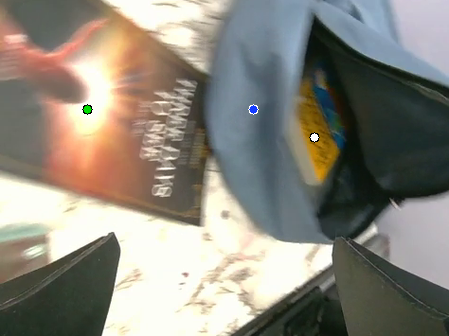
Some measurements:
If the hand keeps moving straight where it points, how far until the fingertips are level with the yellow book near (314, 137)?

roughly 27.2 cm

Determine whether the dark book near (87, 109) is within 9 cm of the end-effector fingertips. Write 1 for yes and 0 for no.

0

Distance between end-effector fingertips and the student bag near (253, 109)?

roughly 21.9 cm

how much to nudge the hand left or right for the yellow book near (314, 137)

right by 9.8 cm

